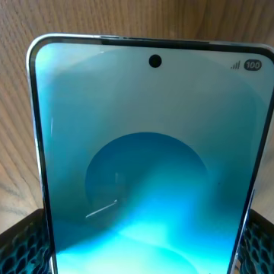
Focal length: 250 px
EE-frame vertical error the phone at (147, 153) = up by 3.3 centimeters
